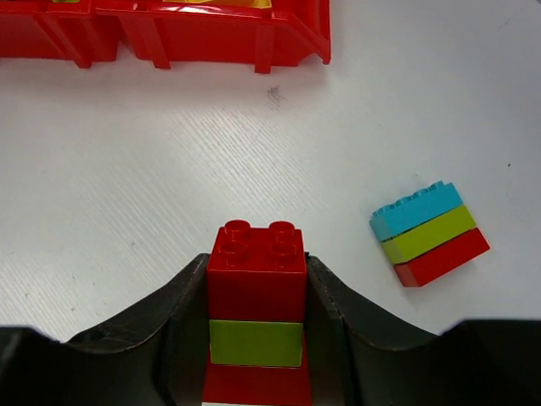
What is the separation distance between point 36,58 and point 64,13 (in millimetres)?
100

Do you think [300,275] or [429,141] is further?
[429,141]

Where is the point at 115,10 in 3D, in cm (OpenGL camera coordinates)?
(-10.9, 13.5, -27.2)

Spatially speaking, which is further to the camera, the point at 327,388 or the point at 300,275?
the point at 300,275

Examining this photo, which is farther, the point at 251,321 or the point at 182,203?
the point at 182,203

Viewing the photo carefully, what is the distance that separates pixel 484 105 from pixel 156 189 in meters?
0.299

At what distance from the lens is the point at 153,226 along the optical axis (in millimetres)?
320

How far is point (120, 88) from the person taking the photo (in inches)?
13.56

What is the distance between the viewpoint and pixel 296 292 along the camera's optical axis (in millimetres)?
123

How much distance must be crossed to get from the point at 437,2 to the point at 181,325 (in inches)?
15.96

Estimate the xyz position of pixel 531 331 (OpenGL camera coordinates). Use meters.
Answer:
(0.022, -0.011, -0.034)

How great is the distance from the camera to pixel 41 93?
1.116ft

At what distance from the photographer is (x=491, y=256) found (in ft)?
1.076

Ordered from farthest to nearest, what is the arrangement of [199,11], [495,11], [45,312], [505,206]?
[495,11]
[505,206]
[45,312]
[199,11]

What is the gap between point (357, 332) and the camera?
0.073 meters

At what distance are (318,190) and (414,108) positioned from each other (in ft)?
0.380

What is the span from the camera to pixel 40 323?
0.980ft

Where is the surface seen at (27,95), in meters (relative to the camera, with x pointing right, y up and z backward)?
(-0.216, 0.096, -0.339)

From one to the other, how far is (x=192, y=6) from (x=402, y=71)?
195mm

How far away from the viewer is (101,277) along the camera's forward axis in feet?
1.013

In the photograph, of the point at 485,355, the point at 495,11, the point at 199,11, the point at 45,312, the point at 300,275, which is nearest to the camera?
the point at 485,355

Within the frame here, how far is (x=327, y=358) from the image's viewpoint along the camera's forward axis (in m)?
0.086

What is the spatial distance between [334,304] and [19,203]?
31.9cm
